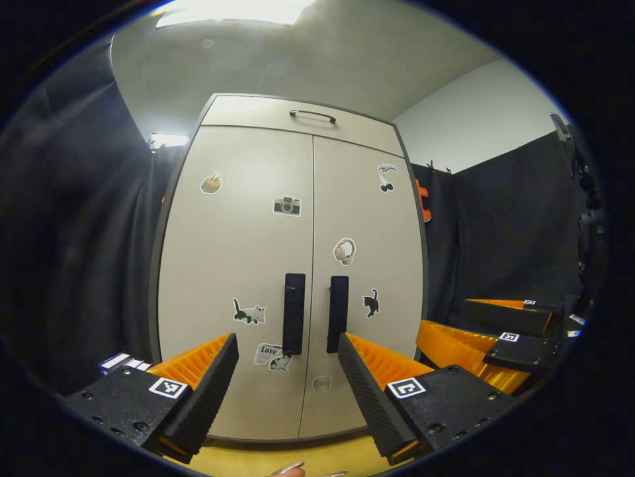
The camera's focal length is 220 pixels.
1. What's the distance from my viewpoint to the shoe cabinet at (290,265)? Use cm. No need to be exact. Number only.
33
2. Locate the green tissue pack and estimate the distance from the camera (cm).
not found
